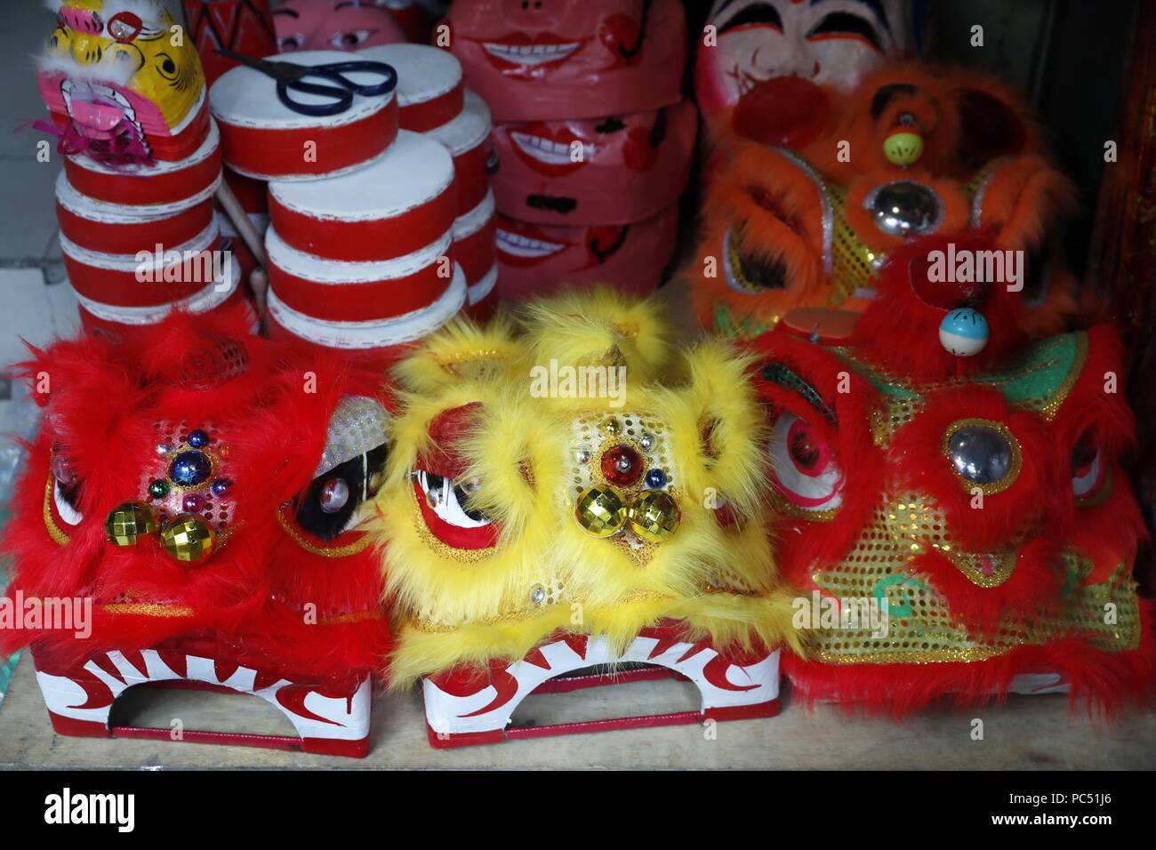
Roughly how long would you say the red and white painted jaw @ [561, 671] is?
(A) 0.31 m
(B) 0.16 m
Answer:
A
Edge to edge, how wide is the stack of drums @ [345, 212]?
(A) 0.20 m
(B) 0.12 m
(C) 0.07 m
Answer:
A
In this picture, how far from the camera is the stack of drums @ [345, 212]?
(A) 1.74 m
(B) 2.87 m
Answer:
A
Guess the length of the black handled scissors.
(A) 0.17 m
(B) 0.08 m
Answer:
A
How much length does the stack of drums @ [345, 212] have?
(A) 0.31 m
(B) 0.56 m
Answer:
A
